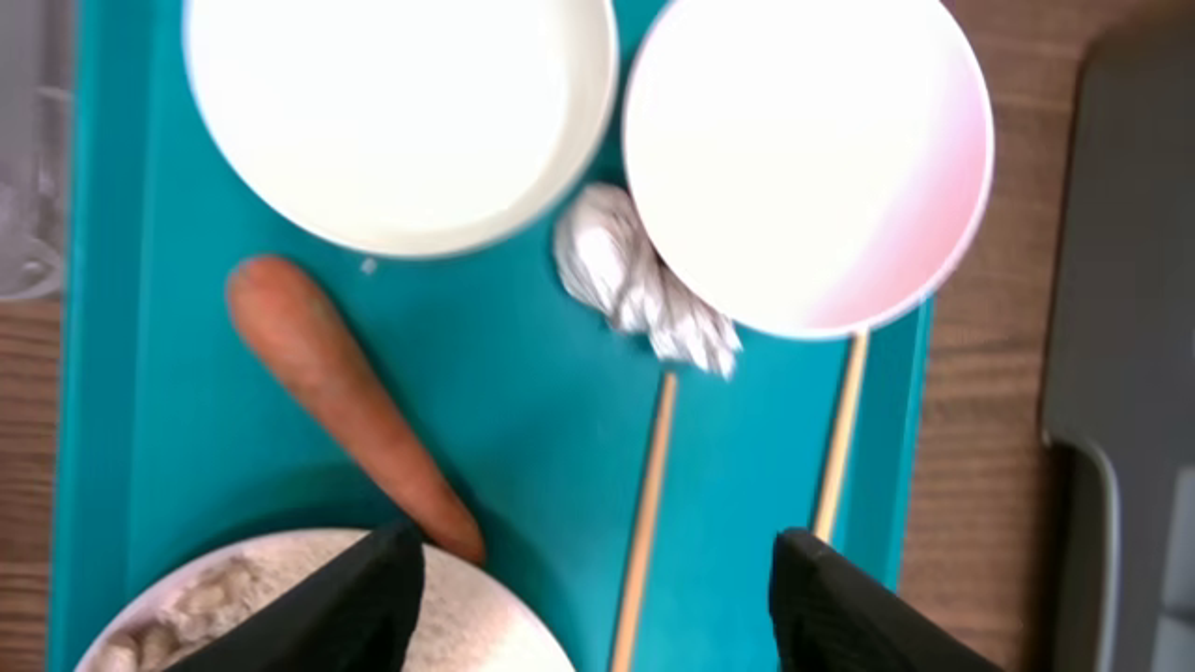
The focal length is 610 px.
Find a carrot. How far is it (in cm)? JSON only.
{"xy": [292, 329], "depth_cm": 19.6}
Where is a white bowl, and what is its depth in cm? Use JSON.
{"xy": [404, 112], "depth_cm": 21.1}
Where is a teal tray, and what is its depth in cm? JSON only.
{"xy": [200, 465], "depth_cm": 21.9}
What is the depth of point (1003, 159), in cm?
24.8
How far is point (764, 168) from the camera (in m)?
0.186
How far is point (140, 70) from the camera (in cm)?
20.5
